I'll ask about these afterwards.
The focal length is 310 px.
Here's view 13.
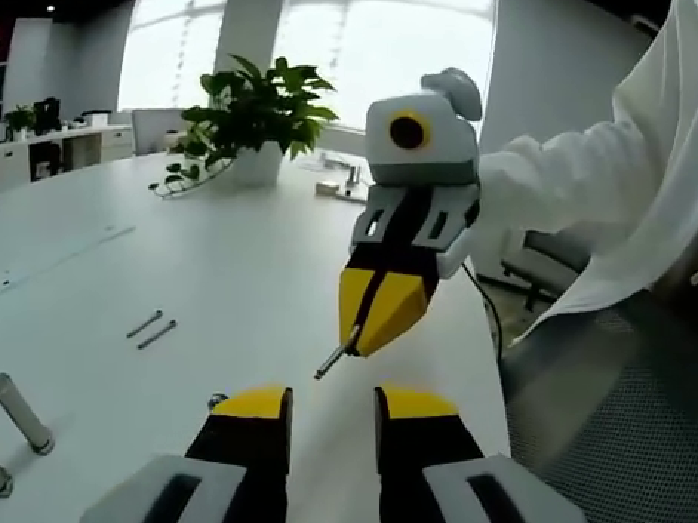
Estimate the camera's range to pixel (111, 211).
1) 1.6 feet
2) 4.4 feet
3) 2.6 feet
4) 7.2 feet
1

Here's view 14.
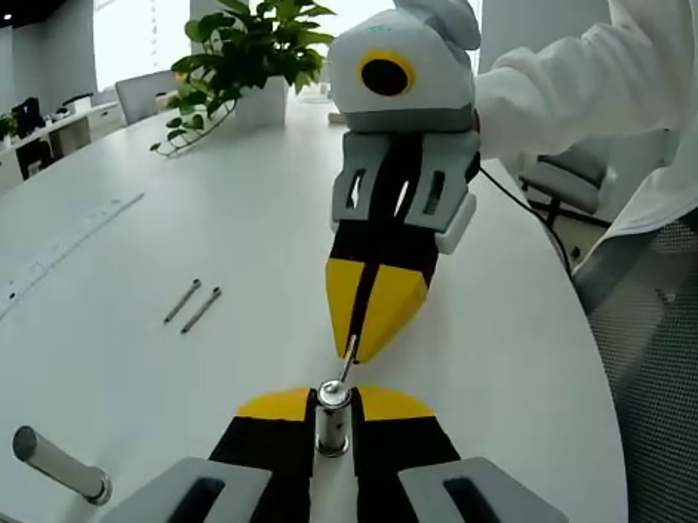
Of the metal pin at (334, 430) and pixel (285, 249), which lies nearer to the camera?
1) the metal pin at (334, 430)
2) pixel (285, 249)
1

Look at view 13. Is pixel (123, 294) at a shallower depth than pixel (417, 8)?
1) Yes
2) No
1

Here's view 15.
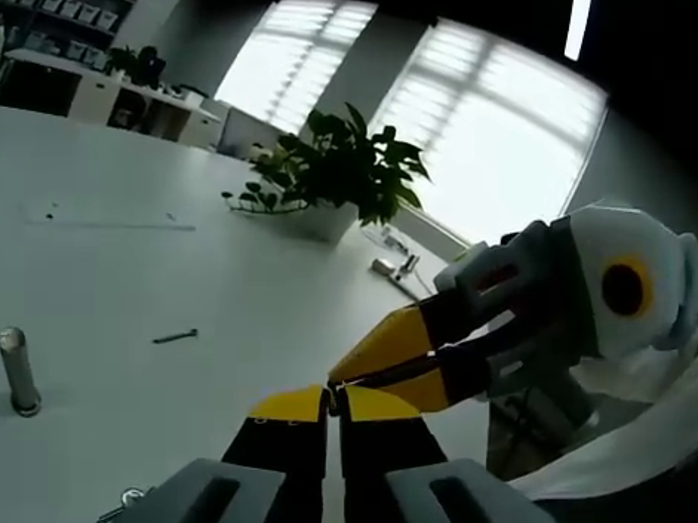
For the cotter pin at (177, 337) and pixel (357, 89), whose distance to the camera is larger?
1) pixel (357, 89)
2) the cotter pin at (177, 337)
1

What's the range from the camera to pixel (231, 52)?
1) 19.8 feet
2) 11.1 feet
2

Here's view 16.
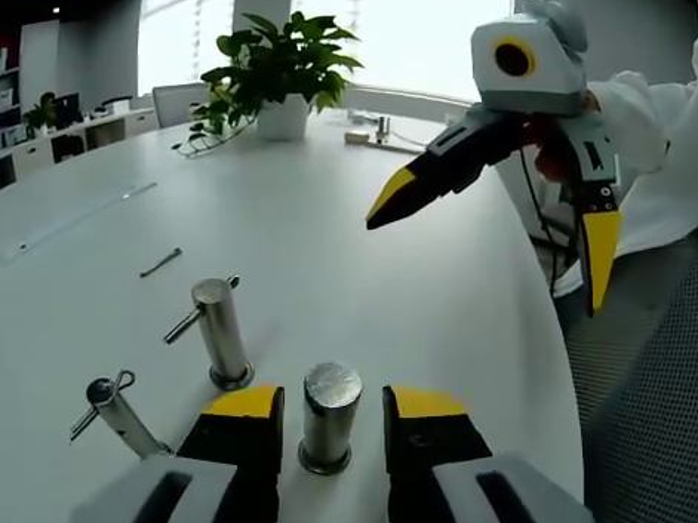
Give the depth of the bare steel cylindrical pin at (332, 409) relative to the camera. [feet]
0.3 feet

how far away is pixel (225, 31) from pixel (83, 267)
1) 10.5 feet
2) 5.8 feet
1

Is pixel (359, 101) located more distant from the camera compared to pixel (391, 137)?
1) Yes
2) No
1

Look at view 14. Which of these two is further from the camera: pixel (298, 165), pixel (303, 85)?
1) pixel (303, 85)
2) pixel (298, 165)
1

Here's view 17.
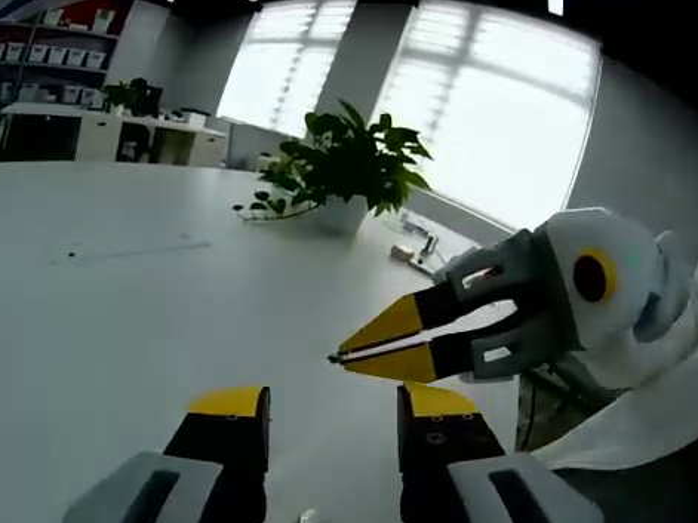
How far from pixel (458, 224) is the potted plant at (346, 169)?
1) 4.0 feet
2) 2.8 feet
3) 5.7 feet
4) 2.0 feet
3

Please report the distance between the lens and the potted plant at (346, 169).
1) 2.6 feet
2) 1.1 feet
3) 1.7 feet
1

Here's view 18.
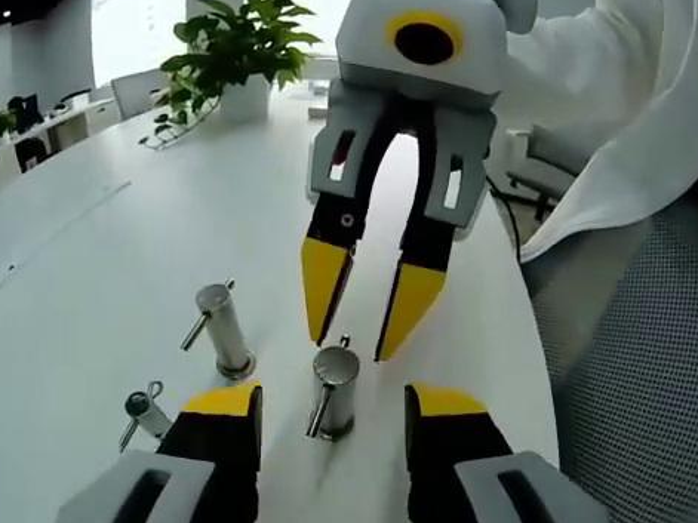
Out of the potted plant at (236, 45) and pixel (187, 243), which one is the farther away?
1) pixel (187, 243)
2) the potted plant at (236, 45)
2

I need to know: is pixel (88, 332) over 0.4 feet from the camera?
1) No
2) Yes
2

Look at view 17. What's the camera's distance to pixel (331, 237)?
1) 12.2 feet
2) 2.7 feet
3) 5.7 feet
2

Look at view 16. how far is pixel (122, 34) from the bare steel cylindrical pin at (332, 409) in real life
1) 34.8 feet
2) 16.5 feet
2

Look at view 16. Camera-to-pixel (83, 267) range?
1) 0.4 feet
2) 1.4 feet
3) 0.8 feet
3

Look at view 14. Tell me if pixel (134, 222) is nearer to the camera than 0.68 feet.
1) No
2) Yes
1

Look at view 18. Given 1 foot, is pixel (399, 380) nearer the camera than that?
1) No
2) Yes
2

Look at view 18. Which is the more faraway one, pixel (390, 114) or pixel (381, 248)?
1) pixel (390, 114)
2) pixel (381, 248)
2

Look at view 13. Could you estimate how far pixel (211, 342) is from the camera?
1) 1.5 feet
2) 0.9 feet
2

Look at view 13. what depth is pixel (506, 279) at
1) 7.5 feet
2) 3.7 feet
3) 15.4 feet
1

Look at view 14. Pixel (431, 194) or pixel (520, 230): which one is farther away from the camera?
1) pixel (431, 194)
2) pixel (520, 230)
2

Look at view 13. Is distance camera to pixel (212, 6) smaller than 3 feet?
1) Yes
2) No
2

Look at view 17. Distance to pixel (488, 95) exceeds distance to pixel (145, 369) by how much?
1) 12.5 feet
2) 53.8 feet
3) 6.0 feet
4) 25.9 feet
3

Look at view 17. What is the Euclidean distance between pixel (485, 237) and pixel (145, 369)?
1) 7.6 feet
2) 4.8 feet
1

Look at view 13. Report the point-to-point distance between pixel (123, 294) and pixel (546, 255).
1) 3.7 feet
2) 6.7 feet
2

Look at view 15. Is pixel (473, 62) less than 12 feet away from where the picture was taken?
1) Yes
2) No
1

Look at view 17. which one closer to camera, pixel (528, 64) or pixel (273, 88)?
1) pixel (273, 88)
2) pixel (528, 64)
2

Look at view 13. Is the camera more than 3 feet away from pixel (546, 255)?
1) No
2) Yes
2

